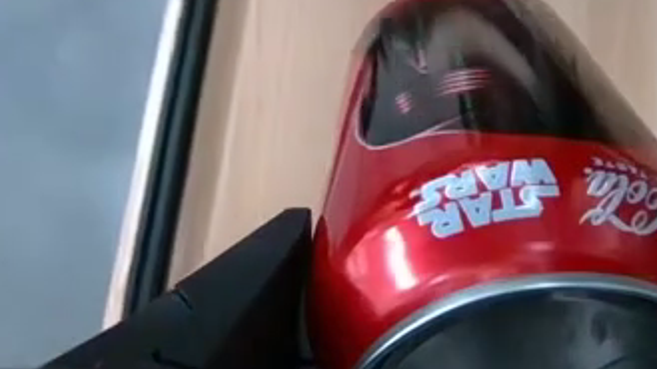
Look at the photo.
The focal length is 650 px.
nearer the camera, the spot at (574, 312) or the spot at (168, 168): The spot at (574, 312).
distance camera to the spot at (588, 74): 102 millimeters.
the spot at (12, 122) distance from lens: 1566 millimeters.
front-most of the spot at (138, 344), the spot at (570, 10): The spot at (138, 344).
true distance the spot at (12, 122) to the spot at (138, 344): 1664 millimeters.
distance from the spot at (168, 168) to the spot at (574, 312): 414 millimeters.
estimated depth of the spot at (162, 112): 472 millimeters.
